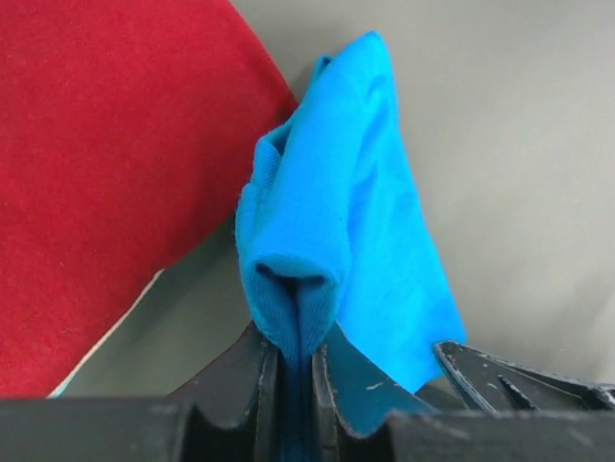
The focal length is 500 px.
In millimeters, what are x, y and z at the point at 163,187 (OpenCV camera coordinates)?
(-63, -19, 216)

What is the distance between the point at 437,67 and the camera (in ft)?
1.087

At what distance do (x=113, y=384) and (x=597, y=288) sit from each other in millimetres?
335

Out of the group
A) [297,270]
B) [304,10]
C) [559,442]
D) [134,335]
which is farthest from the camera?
[304,10]

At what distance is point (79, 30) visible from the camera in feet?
0.680

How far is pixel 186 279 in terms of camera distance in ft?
0.909

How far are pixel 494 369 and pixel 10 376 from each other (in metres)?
0.232

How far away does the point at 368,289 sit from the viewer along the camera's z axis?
27.1 centimetres

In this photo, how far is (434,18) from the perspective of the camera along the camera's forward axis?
1.087 feet

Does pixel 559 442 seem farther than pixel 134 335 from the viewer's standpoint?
No

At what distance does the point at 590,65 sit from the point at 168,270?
0.330 m

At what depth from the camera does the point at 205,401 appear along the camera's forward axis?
7.5 centimetres

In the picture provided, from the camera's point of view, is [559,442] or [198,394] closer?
[559,442]

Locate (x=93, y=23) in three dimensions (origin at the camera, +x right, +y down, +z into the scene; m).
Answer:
(-0.090, -0.087, 0.209)

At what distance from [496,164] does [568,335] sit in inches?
5.27

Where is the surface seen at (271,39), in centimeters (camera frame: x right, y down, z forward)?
(-2.1, -11.3, 29.7)

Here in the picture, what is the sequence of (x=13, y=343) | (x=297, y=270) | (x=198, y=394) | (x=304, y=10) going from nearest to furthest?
(x=198, y=394) → (x=297, y=270) → (x=13, y=343) → (x=304, y=10)

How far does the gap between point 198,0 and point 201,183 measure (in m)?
0.082

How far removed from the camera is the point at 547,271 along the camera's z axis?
0.353 meters

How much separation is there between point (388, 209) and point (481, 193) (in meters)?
0.094

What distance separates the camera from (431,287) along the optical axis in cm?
29.5

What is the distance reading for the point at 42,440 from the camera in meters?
0.032

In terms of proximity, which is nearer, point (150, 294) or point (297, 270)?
point (297, 270)
